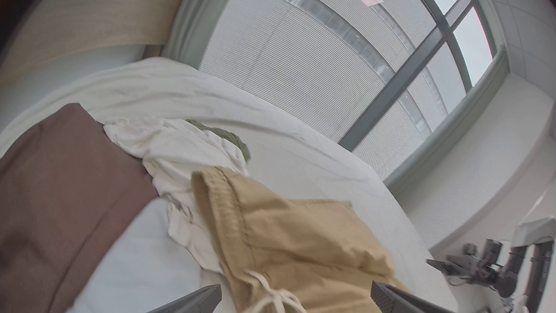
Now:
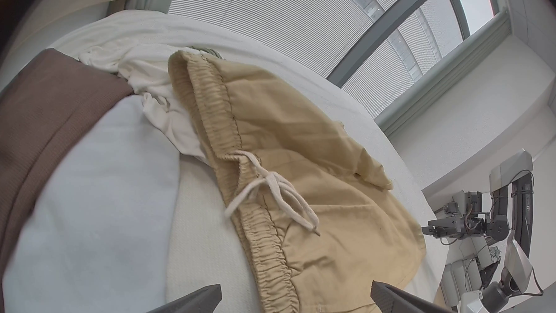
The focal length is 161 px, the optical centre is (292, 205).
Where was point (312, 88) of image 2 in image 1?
[325, 161]
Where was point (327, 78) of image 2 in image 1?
[340, 141]
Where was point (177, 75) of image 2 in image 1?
[199, 195]
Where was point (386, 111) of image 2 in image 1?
[396, 172]
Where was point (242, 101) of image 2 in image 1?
[256, 234]
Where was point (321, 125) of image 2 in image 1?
[326, 245]
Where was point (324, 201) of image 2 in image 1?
[324, 304]
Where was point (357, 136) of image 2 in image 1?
[365, 212]
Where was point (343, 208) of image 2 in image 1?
[342, 307]
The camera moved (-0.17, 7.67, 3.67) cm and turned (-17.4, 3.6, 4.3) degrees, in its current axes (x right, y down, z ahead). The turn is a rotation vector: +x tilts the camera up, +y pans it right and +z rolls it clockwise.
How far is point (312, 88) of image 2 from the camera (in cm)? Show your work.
Match in image 1: (325, 161)
Lens distortion: too large to triangulate
Estimated depth ≈ 55.8 cm
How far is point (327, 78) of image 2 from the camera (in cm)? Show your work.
Match in image 1: (340, 141)
Lens distortion: too large to triangulate
Estimated depth ≈ 118.9 cm
